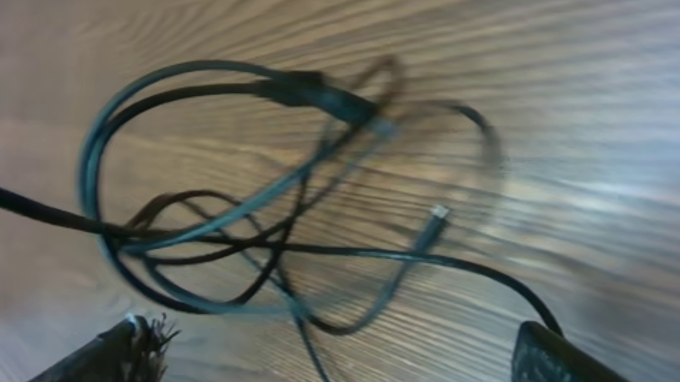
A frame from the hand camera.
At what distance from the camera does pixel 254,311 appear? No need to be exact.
around 35 cm
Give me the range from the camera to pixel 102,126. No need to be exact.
around 49 cm
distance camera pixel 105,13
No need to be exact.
around 50 cm
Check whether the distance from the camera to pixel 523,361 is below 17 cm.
yes
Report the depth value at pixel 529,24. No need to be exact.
around 23 cm
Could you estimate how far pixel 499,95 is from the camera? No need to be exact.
around 24 cm
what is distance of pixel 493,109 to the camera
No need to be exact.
around 24 cm
